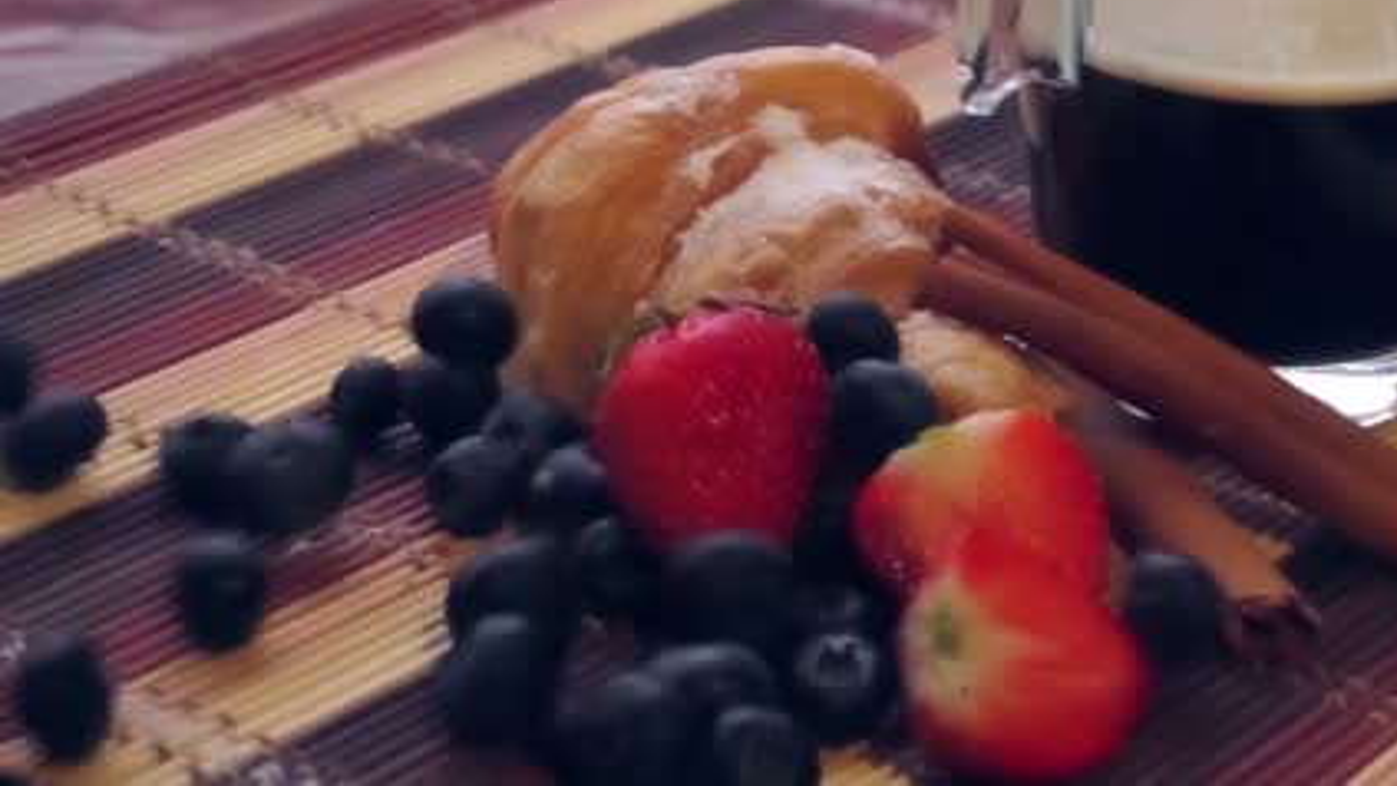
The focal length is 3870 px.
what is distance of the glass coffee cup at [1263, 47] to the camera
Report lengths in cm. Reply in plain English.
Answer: 47.2 cm, roughly.
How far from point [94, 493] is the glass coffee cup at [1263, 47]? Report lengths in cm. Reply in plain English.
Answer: It comes to 15.0 cm.
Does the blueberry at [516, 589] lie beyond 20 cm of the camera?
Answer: Yes.
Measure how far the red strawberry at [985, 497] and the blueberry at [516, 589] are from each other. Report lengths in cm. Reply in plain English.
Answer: Approximately 5.3 cm.
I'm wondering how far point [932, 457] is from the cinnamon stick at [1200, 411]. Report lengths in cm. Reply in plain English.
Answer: It's about 4.1 cm.
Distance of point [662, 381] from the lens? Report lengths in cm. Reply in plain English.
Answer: 43.8 cm, roughly.
